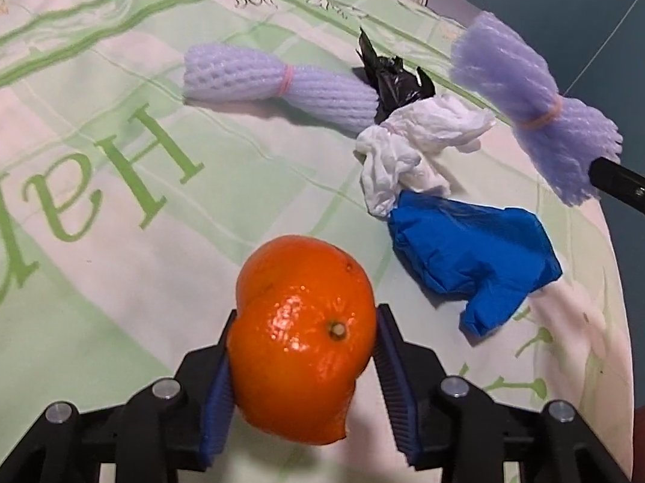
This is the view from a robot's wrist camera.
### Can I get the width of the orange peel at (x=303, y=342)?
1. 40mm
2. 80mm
1.

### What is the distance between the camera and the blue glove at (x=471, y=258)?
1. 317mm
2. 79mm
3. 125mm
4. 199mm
4.

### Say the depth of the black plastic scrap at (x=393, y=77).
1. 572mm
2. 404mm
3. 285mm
3.

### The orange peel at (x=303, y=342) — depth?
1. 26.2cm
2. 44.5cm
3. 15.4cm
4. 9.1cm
4.

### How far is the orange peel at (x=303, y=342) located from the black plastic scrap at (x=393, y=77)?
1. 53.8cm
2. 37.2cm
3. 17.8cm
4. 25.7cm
4.

